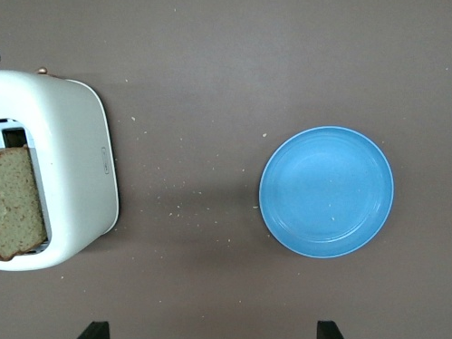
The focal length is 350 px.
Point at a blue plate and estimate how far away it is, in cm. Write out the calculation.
Location: (327, 188)
Edges: (278, 240), (374, 144)
Size in pixels = sqrt((374 - 278)**2 + (240 - 144)**2) = 136 px
Physical size ~ 20.0 cm
Distance from the camera = focal length * physical size / size in pixels = 350 * 20.0 / 136 = 51.5 cm
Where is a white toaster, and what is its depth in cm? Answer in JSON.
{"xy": [1, 108], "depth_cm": 36.1}
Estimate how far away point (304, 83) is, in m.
0.509
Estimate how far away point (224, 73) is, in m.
0.506
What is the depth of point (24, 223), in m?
0.369
